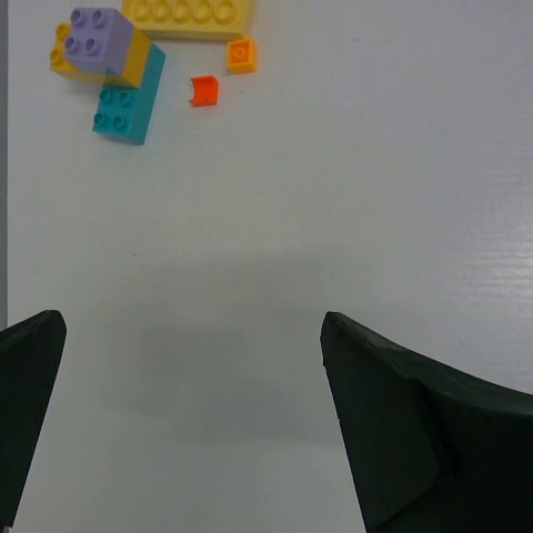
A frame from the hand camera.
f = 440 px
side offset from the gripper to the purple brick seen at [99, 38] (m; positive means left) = 0.056
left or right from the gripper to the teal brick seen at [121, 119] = left
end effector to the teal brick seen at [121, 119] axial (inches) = 6.9
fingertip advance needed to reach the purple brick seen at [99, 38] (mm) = 180
